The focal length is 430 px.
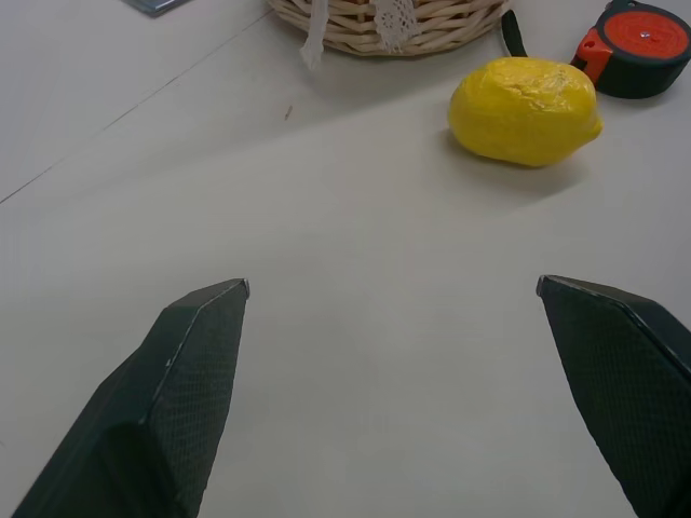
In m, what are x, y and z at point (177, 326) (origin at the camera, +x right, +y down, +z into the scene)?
(-0.027, 0.011, 0.069)

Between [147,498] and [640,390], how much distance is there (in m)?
0.08

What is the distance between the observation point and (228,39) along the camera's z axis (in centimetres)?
35.4

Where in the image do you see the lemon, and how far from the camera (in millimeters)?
[524,110], 211 millimeters

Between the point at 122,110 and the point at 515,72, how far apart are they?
0.27 m

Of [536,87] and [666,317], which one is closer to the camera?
[666,317]

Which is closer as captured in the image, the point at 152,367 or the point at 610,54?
the point at 152,367

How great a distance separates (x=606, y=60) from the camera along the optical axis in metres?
0.26

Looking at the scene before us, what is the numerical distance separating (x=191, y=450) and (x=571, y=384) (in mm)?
74

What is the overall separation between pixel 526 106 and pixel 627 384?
176 millimetres

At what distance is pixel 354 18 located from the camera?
0.901 ft

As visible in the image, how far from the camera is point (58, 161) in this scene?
288 mm

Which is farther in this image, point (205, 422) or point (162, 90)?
point (162, 90)

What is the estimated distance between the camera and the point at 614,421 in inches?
2.88

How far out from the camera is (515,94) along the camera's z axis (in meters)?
0.21

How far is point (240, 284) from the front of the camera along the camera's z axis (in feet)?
0.32

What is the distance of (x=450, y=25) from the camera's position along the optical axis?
10.52 inches

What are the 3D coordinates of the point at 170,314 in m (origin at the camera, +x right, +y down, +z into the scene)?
(-0.030, 0.009, 0.073)
